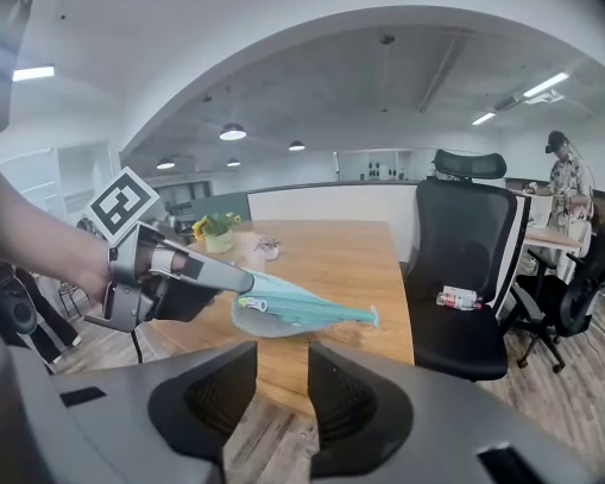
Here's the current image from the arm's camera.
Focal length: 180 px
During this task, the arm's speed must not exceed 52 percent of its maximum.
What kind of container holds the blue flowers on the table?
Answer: The flowers are yellow, in a pot.
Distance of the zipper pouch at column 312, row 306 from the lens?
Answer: 0.20 m
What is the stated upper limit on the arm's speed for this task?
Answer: The arm's speed is limited to 52 percent of its maximum.
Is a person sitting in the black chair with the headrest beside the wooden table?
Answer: No, nobody is seated there.
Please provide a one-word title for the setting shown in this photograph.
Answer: Office
